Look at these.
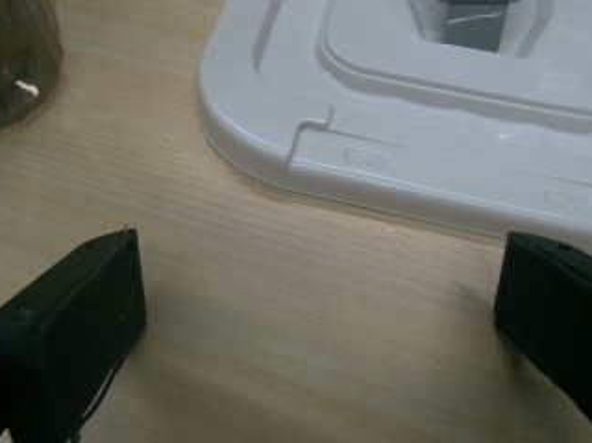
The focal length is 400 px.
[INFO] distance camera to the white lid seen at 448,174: 4 inches
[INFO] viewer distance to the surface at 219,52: 5 inches
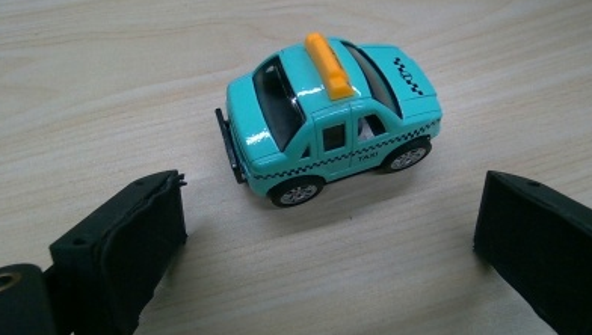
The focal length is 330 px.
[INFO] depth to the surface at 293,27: 6 inches
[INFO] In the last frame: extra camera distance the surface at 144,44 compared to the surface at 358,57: 2 inches
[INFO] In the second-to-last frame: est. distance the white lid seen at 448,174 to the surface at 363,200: 1 inch
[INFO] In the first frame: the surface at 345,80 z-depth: 5 inches
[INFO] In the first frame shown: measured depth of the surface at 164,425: 3 inches
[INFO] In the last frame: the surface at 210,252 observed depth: 4 inches
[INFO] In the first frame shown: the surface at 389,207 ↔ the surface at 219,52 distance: 3 inches
